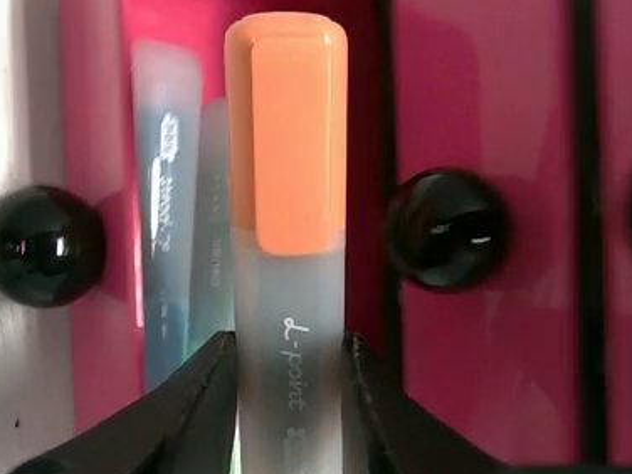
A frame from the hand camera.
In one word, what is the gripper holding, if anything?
Pen
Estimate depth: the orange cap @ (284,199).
Approximately 123 mm
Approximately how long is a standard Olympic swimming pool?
A standard Olympic swimming pool is 50 metres long.
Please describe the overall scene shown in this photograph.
A gripper with dark fingers holds a translucent, pen-like item with an orange cap above an open pink-red drawer. Other slender translucent items lie inside the drawer. Shiny round black knobs and further pink-red panels are visible on either side.
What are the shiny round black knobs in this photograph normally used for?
Pulling drawers open
